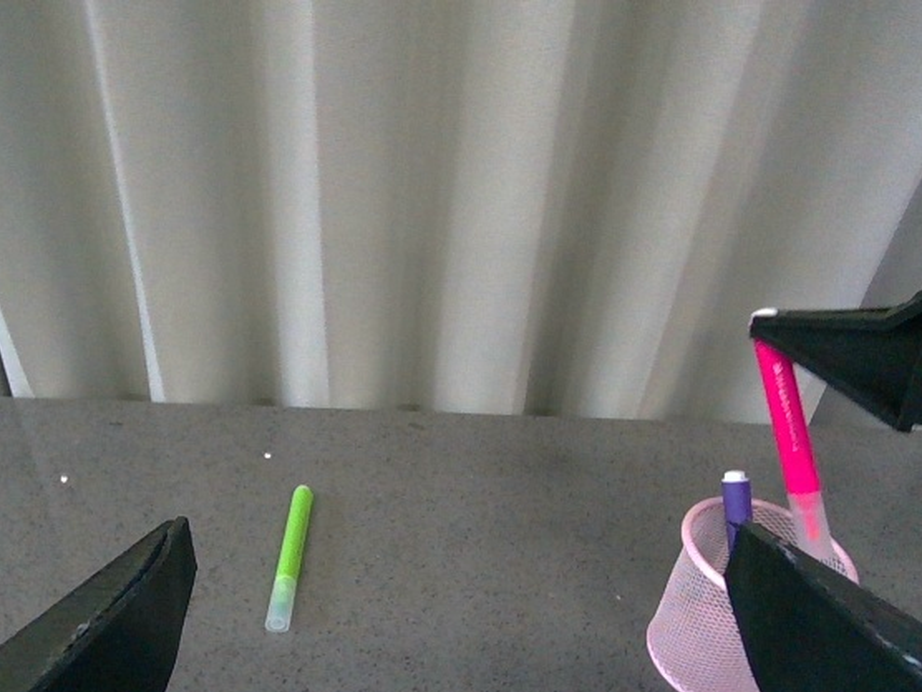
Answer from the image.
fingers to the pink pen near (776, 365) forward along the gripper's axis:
0.18 metres
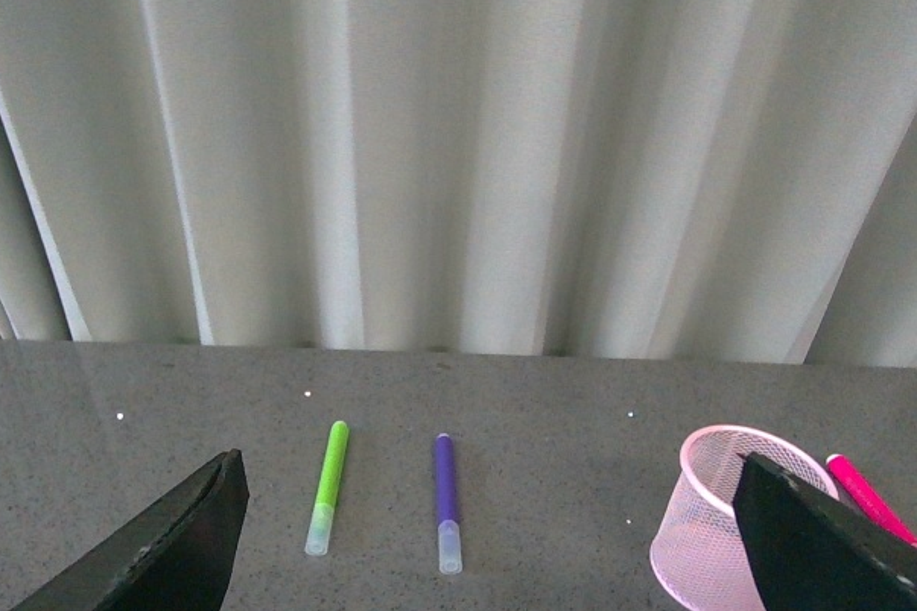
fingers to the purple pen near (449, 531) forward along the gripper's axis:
0.23 metres
